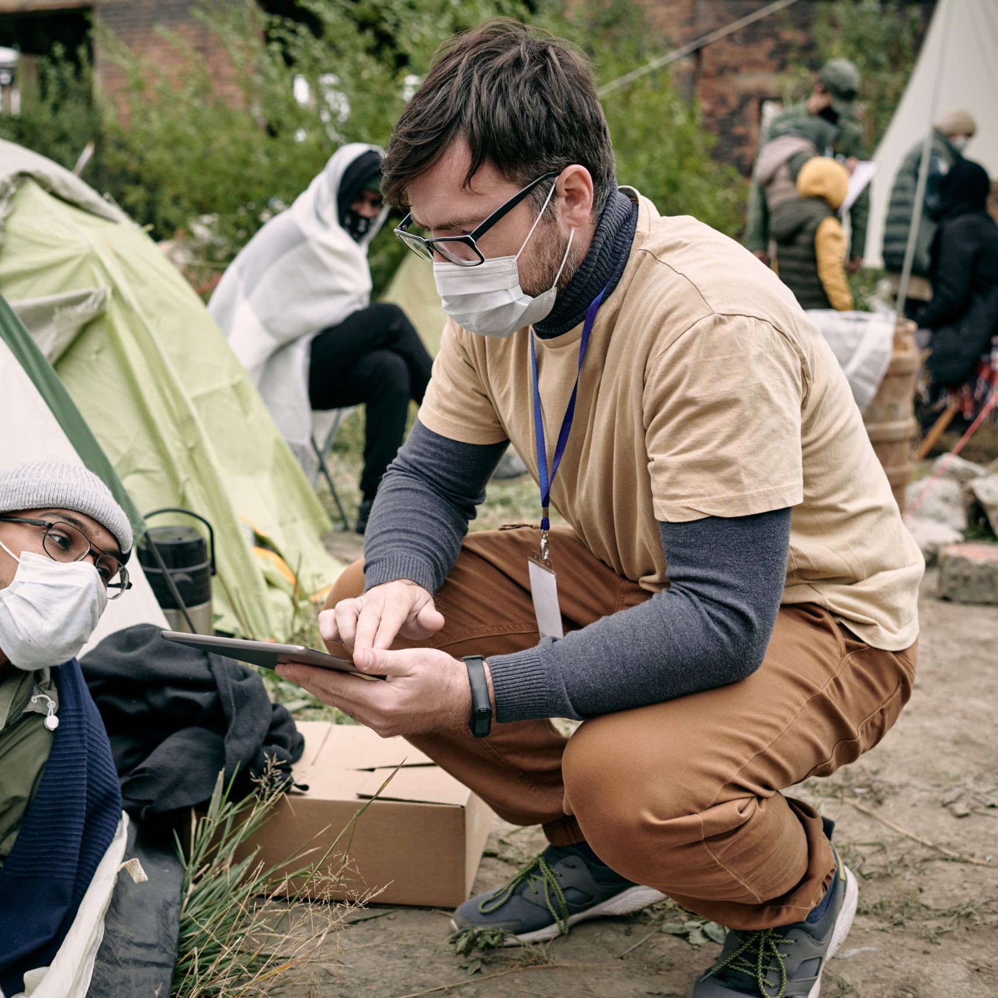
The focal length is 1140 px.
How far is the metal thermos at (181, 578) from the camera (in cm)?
295.1
